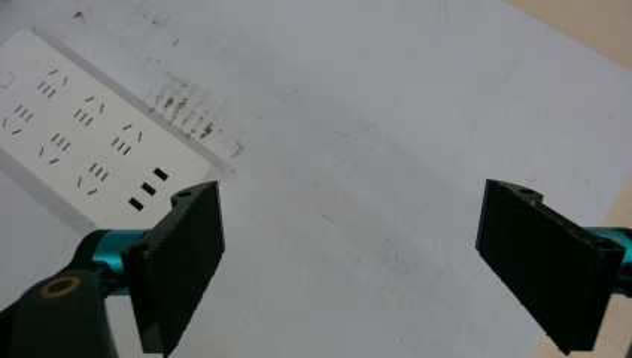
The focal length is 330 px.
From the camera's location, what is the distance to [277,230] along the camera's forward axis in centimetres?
26.0

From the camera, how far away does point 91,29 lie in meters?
0.306

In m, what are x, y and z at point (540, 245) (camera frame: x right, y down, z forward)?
(0.053, 0.016, 0.076)

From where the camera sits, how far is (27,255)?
260 millimetres

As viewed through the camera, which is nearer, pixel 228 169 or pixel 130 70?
pixel 228 169

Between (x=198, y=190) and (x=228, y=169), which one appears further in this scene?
(x=228, y=169)

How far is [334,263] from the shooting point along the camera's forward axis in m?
0.253

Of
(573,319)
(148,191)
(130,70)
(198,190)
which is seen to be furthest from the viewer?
(130,70)

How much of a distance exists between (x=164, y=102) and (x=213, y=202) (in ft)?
0.743

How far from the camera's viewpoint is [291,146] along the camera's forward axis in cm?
27.5

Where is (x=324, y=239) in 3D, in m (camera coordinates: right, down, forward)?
(0.007, 0.048, 0.257)

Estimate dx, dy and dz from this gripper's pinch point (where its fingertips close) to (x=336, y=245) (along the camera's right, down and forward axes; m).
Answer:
(0.007, 0.046, 0.144)

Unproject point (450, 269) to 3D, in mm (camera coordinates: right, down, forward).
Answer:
(105, 70, 250)

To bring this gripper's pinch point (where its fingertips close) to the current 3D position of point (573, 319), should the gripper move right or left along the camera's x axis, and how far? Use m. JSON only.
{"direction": "right", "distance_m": 0.045}

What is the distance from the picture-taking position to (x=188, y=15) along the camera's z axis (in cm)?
30.7

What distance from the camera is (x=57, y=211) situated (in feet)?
0.877

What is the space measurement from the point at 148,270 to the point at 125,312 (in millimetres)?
235

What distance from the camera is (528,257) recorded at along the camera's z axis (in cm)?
8.0

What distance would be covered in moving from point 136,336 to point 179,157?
0.141 metres

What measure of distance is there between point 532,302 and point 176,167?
0.232 meters

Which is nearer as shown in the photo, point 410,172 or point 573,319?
point 573,319

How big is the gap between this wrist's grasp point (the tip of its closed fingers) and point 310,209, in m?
0.152

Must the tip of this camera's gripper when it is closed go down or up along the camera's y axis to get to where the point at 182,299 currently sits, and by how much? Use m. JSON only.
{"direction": "down", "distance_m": 0.022}

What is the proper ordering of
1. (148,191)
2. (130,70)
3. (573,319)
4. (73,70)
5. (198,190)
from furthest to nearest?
(130,70) > (73,70) > (148,191) > (198,190) > (573,319)

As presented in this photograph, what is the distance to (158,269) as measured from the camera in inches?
2.63

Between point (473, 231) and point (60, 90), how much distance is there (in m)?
0.351

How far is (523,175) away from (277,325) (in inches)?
9.09
